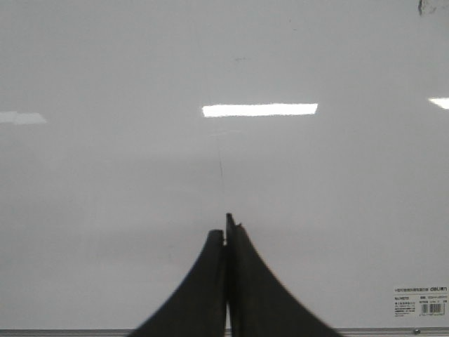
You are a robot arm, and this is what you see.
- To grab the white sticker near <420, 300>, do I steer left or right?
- Right
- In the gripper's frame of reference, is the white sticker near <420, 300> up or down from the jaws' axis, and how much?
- 15.5 cm down
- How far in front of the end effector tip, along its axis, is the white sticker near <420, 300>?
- 15.0 cm
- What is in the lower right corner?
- It is a small white label with printed text and a barcode.
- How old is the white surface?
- Can't tell from the photo
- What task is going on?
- Unclear; gripper facing a white surface
